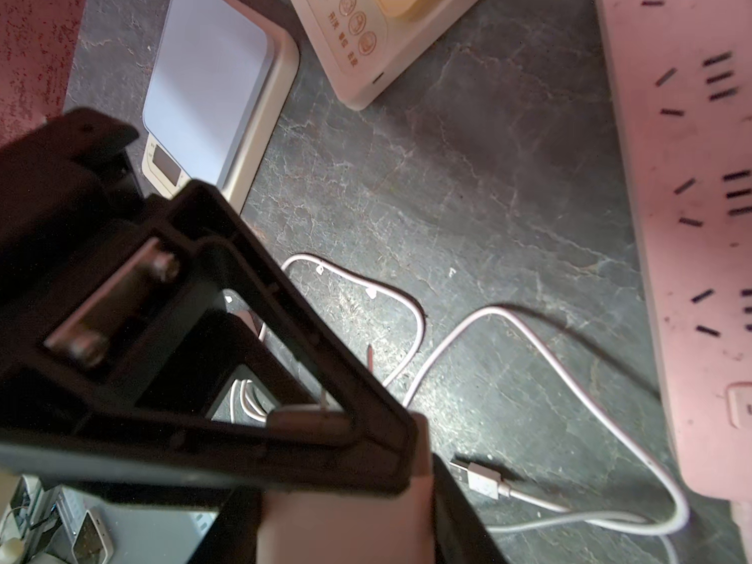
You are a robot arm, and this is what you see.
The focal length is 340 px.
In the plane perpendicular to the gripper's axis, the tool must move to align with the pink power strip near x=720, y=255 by 6.0 in right and 1.5 in up.
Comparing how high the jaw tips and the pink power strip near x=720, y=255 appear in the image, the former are lower.
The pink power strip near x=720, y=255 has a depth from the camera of 5.3 in.
